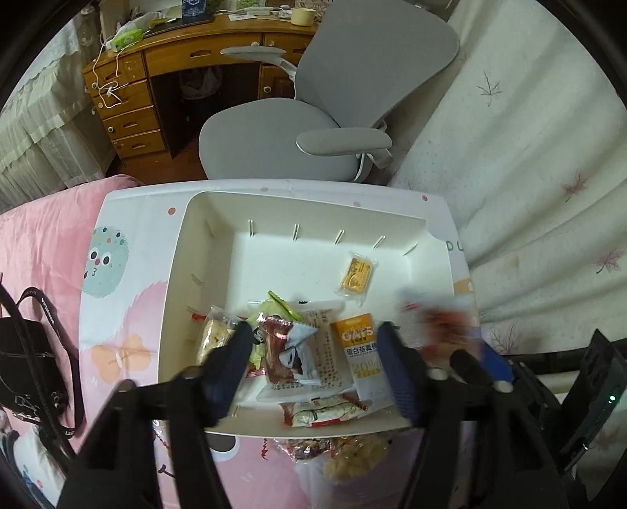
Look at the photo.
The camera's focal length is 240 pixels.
Input: How far do you reckon the spot at pixel (147, 183) is from the spot at pixel (262, 268)?
(a) 116.4 centimetres
(b) 29.9 centimetres
(c) 15.2 centimetres
(d) 59.0 centimetres
Output: a
Input: In terms of depth, which comes first from the camera: the spot at pixel (493, 182) or the spot at pixel (373, 214)?
(a) the spot at pixel (493, 182)
(b) the spot at pixel (373, 214)
Output: b
Input: Can you tell how far the spot at pixel (230, 380) is from the camera?
(a) 3.6 centimetres
(b) 7.8 centimetres
Output: b
Input: Please give distance of the spot at pixel (373, 214) from the spot at pixel (197, 230).
(a) 21.0 centimetres
(b) 55.3 centimetres
(c) 34.1 centimetres
Output: a
Input: How far does the spot at pixel (230, 380) sit from the spot at pixel (493, 182)?
(a) 48.7 centimetres
(b) 98.4 centimetres
(c) 11.9 centimetres
(d) 24.1 centimetres
Output: a
Input: camera-to-spot at pixel (147, 183) minus camera-to-spot at pixel (215, 256)?
(a) 20.4 centimetres
(b) 10.9 centimetres
(c) 38.1 centimetres
(d) 71.4 centimetres
Output: d
